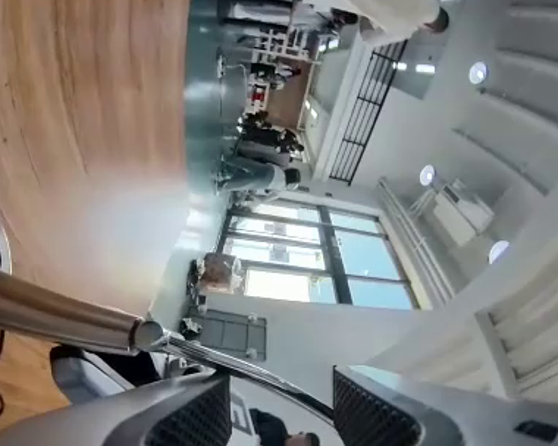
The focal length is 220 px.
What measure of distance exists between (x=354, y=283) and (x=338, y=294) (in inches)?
21.81

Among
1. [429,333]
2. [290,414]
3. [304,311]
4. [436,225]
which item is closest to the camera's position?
[429,333]

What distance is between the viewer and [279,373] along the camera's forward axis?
2520 millimetres

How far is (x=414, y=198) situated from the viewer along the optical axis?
6.710 metres

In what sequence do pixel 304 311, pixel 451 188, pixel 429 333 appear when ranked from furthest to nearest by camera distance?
1. pixel 451 188
2. pixel 304 311
3. pixel 429 333

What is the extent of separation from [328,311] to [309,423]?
5.740 feet

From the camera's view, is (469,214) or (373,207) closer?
(469,214)

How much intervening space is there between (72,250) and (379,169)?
739.9 cm

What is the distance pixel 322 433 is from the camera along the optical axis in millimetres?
1943

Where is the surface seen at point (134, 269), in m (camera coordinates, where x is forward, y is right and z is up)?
(0.525, -0.388, -0.112)

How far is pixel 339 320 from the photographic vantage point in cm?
332.4

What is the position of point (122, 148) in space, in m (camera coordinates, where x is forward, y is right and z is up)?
(0.434, -0.340, 0.175)

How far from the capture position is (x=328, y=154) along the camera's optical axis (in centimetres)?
632.4

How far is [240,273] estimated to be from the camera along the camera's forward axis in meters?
3.737

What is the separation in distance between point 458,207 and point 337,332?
382.0 centimetres

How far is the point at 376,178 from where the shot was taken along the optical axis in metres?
6.797

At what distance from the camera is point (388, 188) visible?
6474 millimetres

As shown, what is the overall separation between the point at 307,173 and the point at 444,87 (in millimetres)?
4600

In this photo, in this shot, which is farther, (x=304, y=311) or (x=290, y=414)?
(x=304, y=311)

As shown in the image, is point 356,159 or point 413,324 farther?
point 356,159

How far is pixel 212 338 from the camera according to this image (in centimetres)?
266.7

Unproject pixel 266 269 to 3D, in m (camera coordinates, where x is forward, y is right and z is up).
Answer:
(4.376, -0.253, -0.923)

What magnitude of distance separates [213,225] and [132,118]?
3.789 metres
